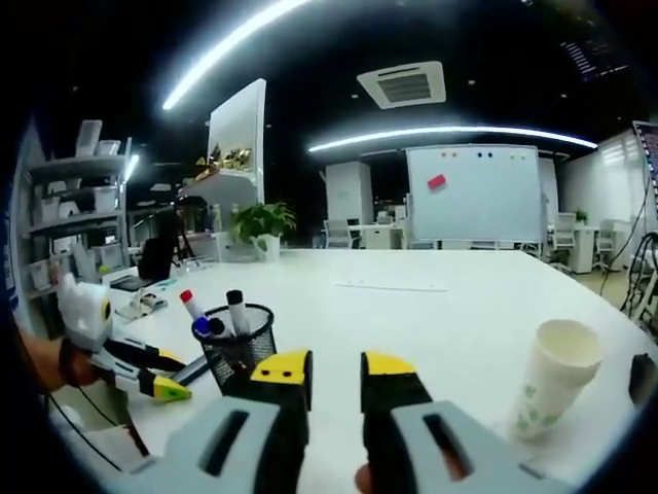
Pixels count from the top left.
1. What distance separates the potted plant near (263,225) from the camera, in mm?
1003
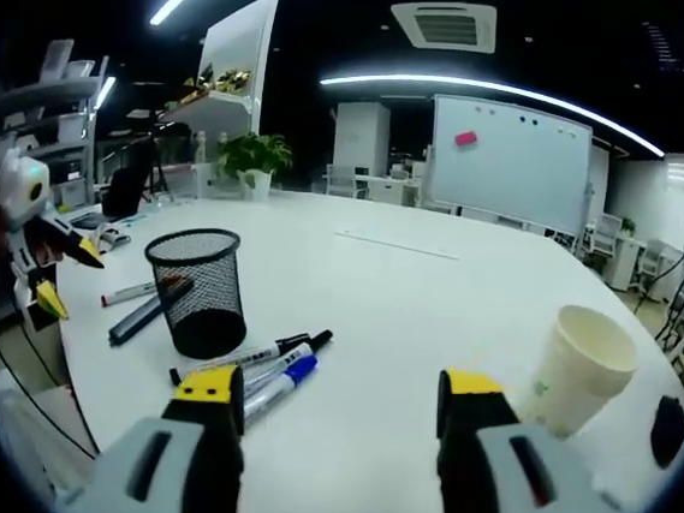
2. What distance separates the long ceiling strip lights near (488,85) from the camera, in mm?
2686
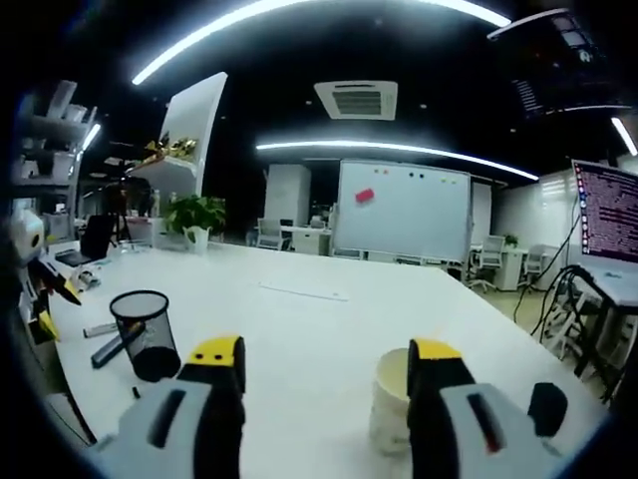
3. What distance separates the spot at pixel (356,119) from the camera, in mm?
2966
